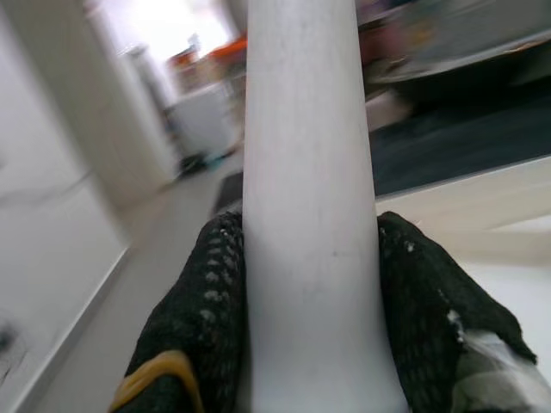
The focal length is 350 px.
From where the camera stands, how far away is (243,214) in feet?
0.29

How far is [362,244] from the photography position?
0.08m

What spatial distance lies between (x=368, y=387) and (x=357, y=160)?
4.9 cm

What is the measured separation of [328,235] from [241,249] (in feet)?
0.07

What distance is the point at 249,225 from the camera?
0.271ft

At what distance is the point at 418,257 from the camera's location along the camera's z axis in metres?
0.07

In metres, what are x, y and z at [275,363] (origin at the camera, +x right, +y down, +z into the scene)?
(-0.001, 0.034, 0.074)

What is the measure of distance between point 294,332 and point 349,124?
0.05m

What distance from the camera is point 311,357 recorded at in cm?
7.2

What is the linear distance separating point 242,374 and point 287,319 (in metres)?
0.02

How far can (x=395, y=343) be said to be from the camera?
0.07m

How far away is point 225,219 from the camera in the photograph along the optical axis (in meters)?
0.08

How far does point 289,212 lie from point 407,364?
3.9 centimetres

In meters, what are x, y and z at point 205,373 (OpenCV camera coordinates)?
(-0.012, 0.029, 0.057)

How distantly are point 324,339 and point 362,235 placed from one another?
2.4 centimetres

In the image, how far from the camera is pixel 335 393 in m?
0.07

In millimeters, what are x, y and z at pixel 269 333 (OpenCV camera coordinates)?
(-2, 28, 75)

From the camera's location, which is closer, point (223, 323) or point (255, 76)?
point (223, 323)

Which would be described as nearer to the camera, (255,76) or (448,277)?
(448,277)

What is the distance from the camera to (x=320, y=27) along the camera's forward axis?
0.08 meters
